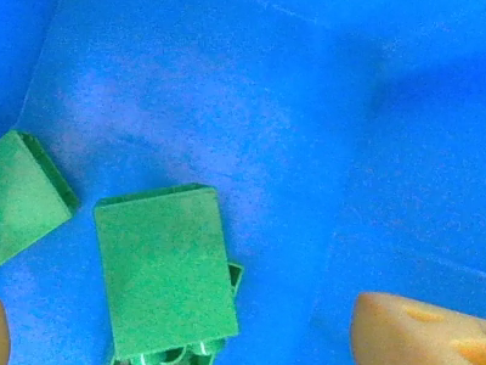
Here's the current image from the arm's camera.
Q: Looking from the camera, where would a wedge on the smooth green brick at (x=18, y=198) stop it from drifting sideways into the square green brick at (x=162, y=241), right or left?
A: right
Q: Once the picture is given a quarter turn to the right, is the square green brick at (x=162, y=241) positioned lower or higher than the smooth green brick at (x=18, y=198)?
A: lower
